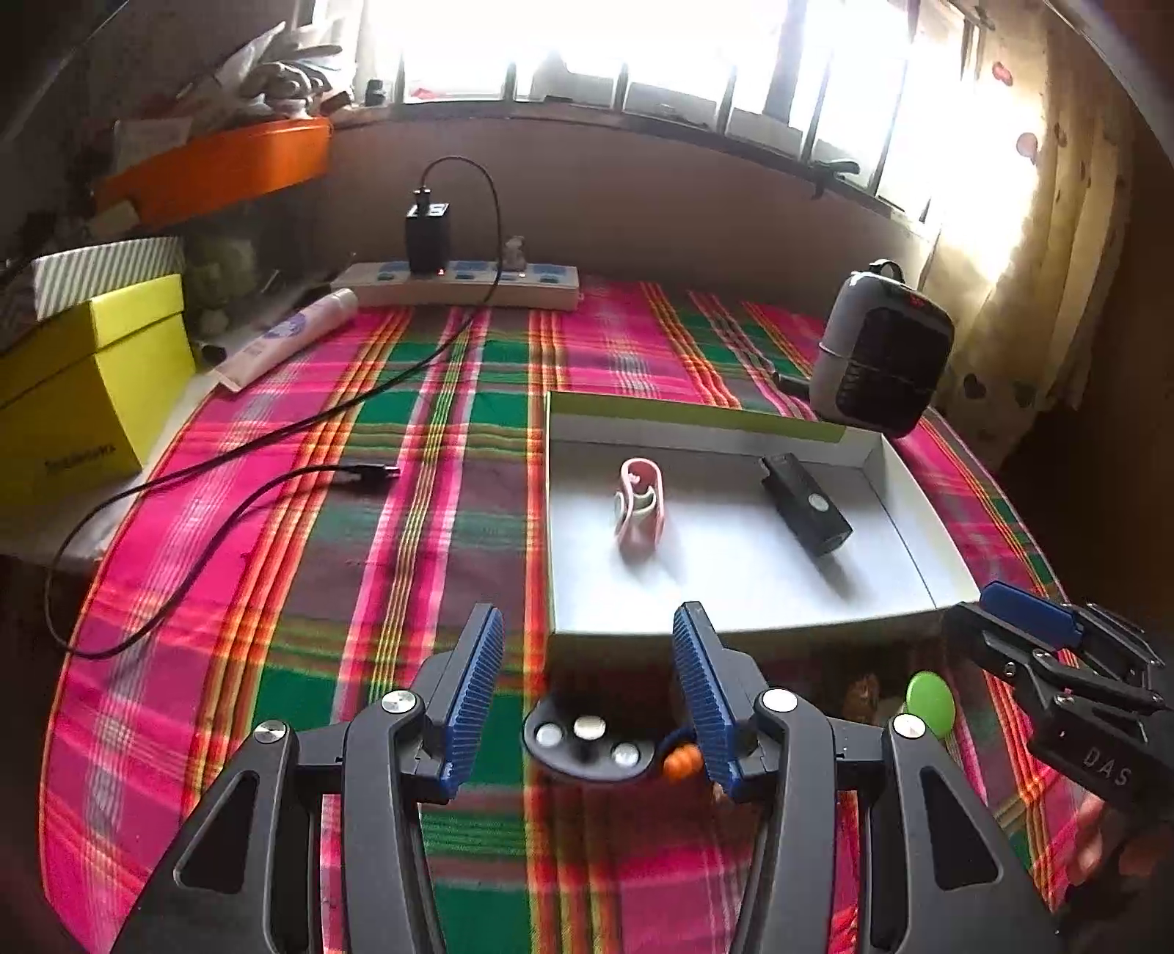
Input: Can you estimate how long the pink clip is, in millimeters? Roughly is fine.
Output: About 42 mm.
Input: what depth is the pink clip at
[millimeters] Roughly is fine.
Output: About 231 mm.
